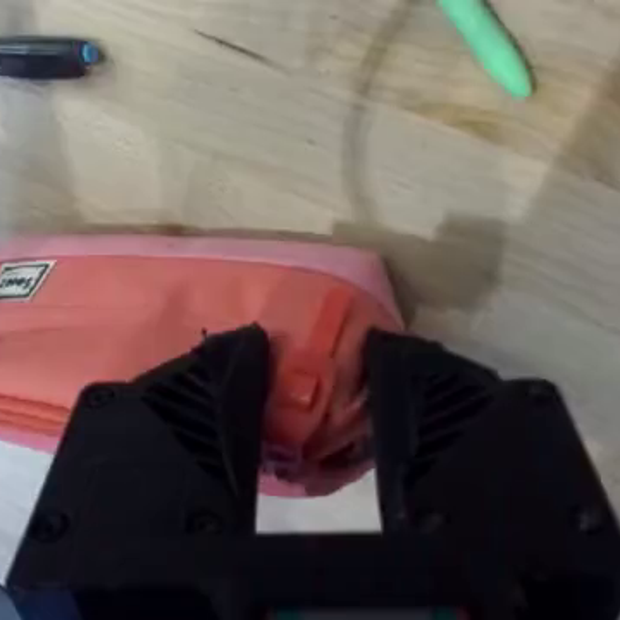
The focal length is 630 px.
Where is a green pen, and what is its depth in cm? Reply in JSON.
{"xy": [486, 42], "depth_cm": 19.1}
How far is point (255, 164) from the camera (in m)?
0.248
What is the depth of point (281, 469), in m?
0.197
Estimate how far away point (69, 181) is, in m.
0.290
